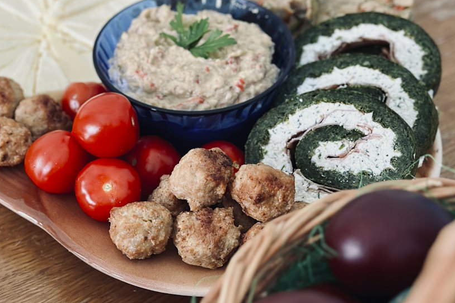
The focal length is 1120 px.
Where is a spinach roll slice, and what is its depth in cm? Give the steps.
Location: (334, 142)
Endpoints: (247, 139), (416, 146)
Apparent size = sqrt((416 - 247)^2 + (146 - 139)^2) = 169 px
Real size ≈ 9.0 cm
Depth = focal length * real size / apparent size = 1120 * 9.0 / 169 = 59.6 cm
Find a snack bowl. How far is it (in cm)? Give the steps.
Location: (209, 119)
Endpoints: (95, 66), (287, 74)
Apparent size = sqrt((287 - 95)^2 + (74 - 66)^2) = 192 px
Real size ≈ 11.3 cm
Depth = focal length * real size / apparent size = 1120 * 11.3 / 192 = 65.9 cm
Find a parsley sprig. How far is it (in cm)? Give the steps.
Location: (196, 35)
Endpoints: (169, 25), (231, 46)
Apparent size = sqrt((231 - 169)^2 + (46 - 25)^2) = 65 px
Real size ≈ 3.8 cm
Depth = focal length * real size / apparent size = 1120 * 3.8 / 65 = 65.5 cm
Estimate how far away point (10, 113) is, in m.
0.658
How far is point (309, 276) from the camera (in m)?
0.489
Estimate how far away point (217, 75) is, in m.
0.647
